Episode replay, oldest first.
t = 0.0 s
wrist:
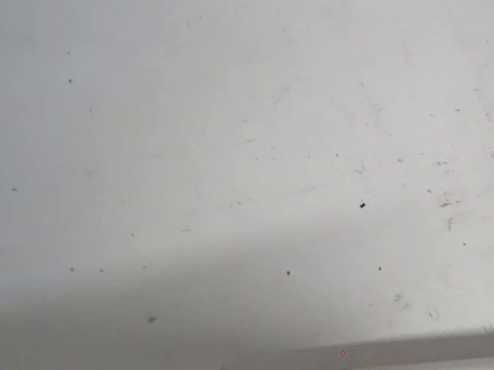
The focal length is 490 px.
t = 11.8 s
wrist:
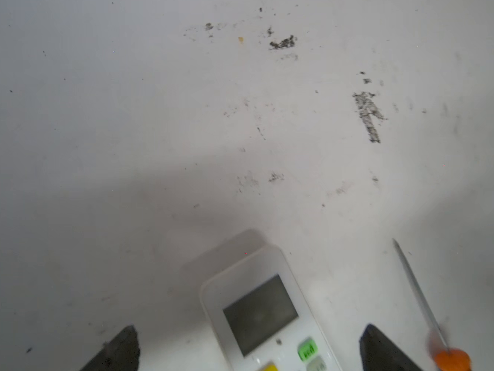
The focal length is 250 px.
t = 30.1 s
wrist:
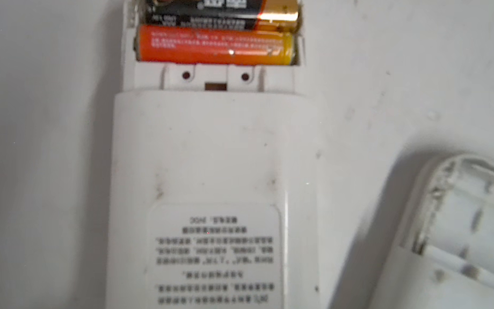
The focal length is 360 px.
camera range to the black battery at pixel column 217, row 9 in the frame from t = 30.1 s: 9.8 cm
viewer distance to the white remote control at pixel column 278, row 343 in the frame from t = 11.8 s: 13.3 cm
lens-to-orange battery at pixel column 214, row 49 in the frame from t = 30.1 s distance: 9.6 cm
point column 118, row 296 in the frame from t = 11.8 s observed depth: 13.5 cm
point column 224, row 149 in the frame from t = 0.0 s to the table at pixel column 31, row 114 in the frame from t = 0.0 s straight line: 5.1 cm
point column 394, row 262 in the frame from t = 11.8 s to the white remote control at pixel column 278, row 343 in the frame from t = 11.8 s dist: 10.8 cm
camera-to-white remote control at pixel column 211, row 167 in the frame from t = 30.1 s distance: 8.9 cm
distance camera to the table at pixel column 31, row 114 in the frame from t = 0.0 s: 14.8 cm
